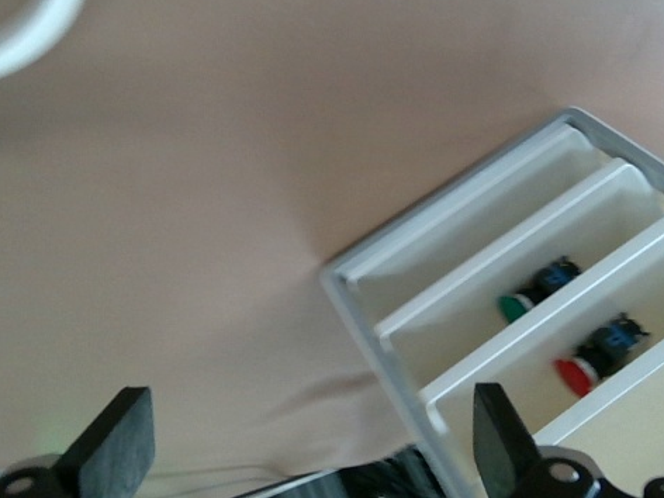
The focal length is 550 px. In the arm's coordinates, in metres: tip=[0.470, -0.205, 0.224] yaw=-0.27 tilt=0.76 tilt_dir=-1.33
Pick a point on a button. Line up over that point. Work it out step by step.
Button: at (578, 373)
Going straight down, the gripper lands at: (165, 59)
Error right in the picture ≈ 0.244 m
Error up in the picture ≈ -0.262 m
Picture right, in the arm's axes = (cos(yaw), sin(yaw)) = (cos(-0.27), sin(-0.27)) = (0.964, -0.267)
Picture up, in the arm's axes = (-sin(yaw), cos(yaw)) = (0.267, 0.964)
Move = error right * picture right + error up * picture up = 0.244 * (0.964, -0.267) + (-0.262) * (0.267, 0.964) = (0.165, -0.318) m
New position = tip + move = (0.470, -0.205) + (0.165, -0.318) = (0.635, -0.523) m
Distance to move = sqrt(0.165^2 + (-0.318)^2) = 0.358 m
Lined up before the move (within 0.02 m)? 0.358 >= 0.02, so no
